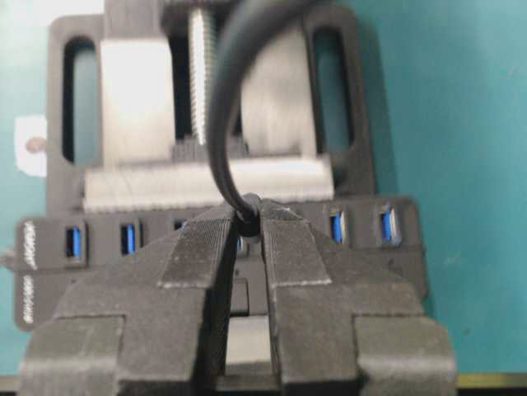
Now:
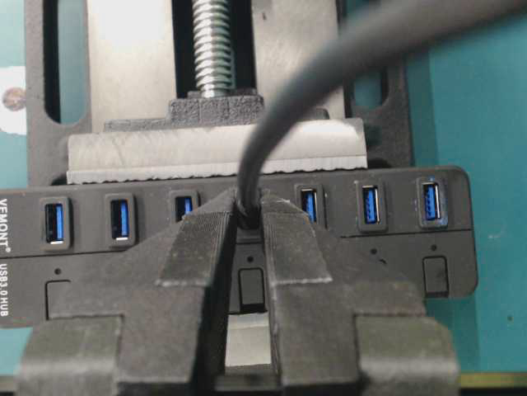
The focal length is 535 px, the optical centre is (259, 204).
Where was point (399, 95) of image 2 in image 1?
[364, 141]
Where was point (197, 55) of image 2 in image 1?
[193, 110]
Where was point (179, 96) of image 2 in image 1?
[177, 143]
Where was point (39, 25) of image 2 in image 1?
[59, 85]
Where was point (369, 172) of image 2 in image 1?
[335, 200]
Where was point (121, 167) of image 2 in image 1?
[129, 197]
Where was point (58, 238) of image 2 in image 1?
[76, 256]
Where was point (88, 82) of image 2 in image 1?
[101, 131]
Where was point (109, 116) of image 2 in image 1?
[118, 157]
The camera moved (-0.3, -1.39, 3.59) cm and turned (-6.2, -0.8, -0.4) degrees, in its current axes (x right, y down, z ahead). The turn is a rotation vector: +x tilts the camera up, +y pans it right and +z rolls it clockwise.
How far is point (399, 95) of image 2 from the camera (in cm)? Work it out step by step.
In image 1: (364, 141)
Lens distortion: small
Without the rotation = (364, 141) rotated by (6.2, 0.8, 0.4) degrees = (374, 82)
Disparity in x = 374 - 399 = -25 px
Pixels from centre = 374 - 259 = 115 px
Depth = (focal length * move right - pixels from centre * move ahead) / disparity = (535 * (-0.3) - 115 * 3.59) / (-25) = (-160.5 - 412.85) / (-25) = -573.35 / (-25) = 22.9 cm
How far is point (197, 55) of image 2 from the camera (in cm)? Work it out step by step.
In image 1: (193, 110)
Lens distortion: small
Without the rotation = (193, 110) rotated by (6.2, 0.8, 0.4) degrees = (200, 49)
Disparity in y = 49 - 55 = -6 px, too small to triangulate
Depth by eye: about 19.5 cm
